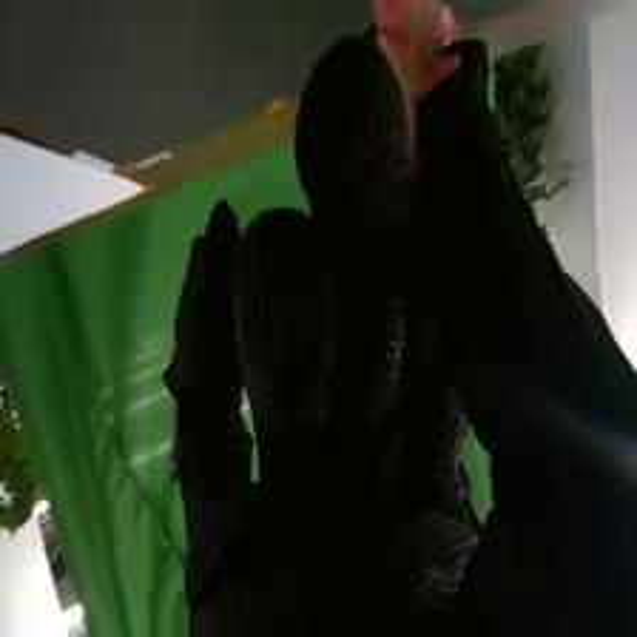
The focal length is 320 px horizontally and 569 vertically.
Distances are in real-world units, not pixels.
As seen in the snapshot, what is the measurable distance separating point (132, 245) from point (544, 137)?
2.38 m

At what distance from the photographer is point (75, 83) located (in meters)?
0.14

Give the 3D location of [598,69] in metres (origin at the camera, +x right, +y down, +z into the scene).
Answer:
(1.587, -0.795, 1.827)

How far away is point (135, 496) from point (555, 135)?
2.56 meters

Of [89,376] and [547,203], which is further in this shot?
[547,203]

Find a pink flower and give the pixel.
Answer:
(405, 29)

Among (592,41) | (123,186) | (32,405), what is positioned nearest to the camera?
(123,186)

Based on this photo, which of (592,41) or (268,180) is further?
(592,41)

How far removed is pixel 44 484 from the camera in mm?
1154

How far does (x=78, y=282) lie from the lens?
3.767ft

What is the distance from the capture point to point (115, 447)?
3.924 ft

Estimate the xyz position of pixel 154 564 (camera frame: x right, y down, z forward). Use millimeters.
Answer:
(-666, 559, 1275)

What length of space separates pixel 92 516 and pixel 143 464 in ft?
0.69

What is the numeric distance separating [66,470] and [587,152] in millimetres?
2763

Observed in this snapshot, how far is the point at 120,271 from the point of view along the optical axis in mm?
1168

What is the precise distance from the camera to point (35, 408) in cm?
113.1

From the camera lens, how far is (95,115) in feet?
0.54

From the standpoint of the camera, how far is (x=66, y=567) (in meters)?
1.21
